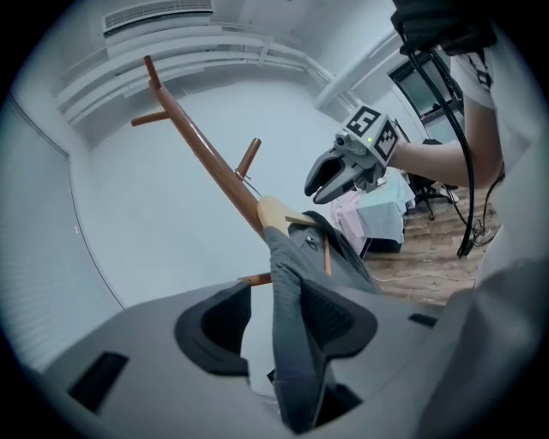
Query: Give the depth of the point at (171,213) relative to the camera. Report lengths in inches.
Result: The camera is 22.1 in from the point at (171,213).
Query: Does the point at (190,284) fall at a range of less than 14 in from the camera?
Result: nope
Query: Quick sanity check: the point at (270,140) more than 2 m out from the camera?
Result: nope
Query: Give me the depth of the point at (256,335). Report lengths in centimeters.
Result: It's 58.6 cm away.
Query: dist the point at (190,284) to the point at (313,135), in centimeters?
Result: Just about 145.6 cm.
